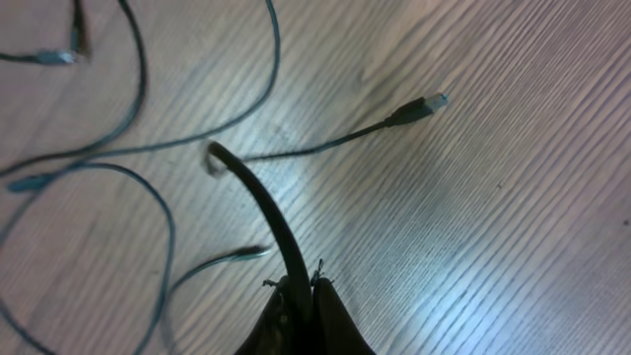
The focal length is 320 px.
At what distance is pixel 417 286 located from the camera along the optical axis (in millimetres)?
289

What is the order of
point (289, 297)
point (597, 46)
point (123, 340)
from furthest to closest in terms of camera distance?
1. point (123, 340)
2. point (597, 46)
3. point (289, 297)

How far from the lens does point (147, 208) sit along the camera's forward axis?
29.0 cm

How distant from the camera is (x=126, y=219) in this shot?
0.291 meters

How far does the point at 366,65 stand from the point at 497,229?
0.185 m

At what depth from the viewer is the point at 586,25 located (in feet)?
0.869

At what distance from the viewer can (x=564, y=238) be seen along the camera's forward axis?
281mm

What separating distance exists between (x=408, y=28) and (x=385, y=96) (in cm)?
6.0

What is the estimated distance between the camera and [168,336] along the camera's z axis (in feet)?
0.985

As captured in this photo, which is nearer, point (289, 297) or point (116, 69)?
point (289, 297)

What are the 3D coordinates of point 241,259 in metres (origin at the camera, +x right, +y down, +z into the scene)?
(-0.066, 0.077, 0.292)

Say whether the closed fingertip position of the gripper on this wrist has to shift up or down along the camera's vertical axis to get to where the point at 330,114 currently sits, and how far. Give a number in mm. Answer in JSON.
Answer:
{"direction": "up", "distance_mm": 88}

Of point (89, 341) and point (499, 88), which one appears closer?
point (499, 88)

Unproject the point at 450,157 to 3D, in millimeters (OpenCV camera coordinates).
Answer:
(120, -16, 278)

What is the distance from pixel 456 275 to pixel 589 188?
5.38 inches

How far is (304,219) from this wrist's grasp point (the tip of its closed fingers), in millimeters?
192

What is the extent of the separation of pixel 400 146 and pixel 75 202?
29.9cm

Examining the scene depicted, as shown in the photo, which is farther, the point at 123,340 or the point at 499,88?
the point at 123,340

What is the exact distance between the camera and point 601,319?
0.287 meters

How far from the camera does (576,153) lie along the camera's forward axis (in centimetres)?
27.4

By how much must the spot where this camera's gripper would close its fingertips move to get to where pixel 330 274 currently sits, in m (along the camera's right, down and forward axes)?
(0.017, 0.055, 0.196)

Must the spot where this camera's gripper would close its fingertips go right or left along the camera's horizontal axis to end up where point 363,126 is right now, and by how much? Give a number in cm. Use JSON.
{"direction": "right", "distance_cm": 4.4}

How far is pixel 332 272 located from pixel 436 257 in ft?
0.308

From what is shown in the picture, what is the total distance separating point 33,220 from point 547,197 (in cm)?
46.7

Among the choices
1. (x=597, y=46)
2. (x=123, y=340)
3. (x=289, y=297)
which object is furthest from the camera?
(x=123, y=340)

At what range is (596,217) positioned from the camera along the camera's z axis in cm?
27.9

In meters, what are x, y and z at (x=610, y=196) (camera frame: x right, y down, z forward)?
(0.260, 0.018, 0.277)
